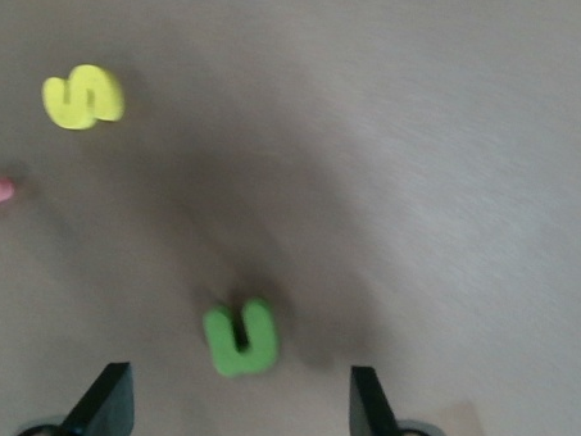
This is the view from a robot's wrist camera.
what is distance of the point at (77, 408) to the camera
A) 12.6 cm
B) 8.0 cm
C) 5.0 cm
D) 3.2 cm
A
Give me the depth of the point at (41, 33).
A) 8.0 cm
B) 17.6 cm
B
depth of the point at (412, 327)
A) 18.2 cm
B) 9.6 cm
A
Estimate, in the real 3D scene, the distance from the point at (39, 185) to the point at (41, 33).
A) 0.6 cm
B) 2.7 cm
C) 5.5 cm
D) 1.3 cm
C
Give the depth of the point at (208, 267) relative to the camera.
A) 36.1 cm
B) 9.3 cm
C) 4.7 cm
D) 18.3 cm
D
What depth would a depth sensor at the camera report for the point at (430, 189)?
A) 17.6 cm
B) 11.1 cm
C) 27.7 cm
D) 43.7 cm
A
